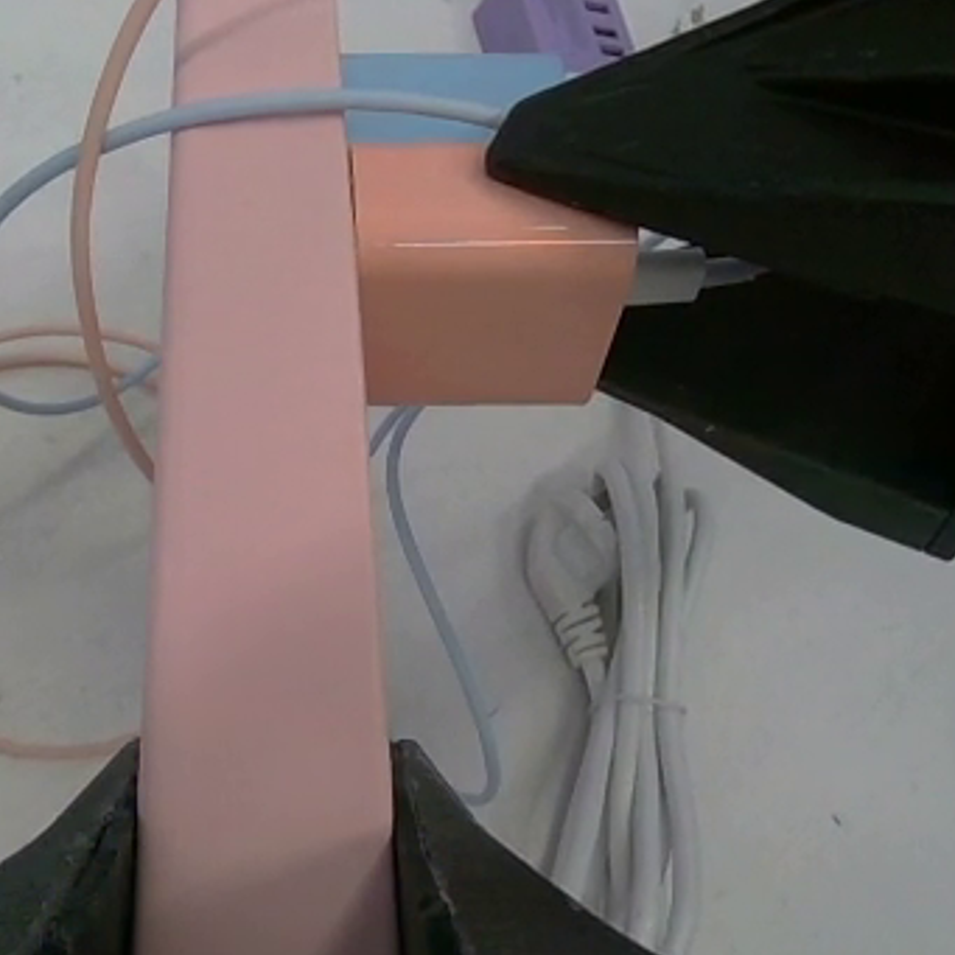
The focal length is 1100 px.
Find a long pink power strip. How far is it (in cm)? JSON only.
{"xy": [256, 457], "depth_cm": 13.3}
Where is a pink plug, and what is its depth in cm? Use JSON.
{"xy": [480, 275], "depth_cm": 16.0}
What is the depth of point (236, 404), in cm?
13.7
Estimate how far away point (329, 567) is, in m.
0.125
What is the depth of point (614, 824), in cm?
31.5
